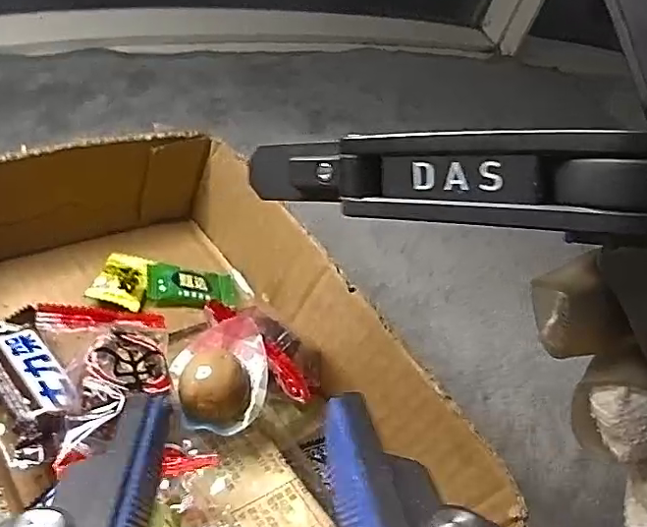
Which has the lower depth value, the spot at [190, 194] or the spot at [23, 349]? the spot at [23, 349]
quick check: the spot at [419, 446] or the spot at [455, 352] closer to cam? the spot at [419, 446]
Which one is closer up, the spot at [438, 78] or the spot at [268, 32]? the spot at [268, 32]
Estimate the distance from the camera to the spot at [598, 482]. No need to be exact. 334 millimeters
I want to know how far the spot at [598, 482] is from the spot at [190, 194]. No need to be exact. 307 millimeters
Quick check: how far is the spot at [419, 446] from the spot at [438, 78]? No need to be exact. 523 millimeters
